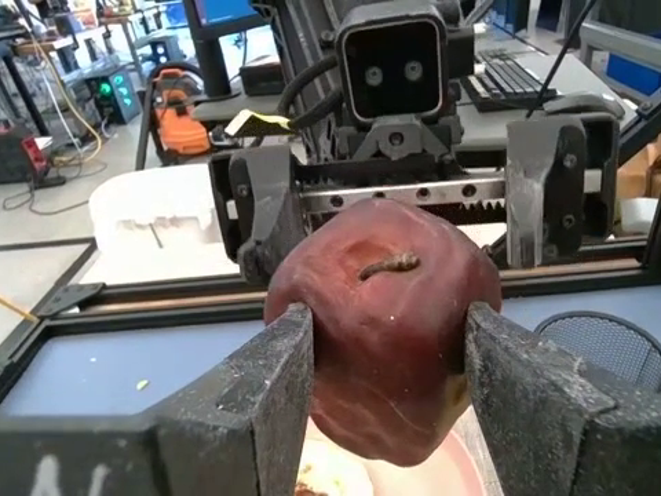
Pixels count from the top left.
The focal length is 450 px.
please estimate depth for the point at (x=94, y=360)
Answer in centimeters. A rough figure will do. 51 cm
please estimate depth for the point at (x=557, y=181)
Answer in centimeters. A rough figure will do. 17 cm
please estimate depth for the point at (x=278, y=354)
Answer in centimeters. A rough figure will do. 8 cm
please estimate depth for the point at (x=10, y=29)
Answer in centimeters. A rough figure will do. 336 cm
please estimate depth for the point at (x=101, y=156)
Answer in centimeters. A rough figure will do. 378 cm
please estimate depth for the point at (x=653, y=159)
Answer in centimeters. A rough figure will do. 103 cm
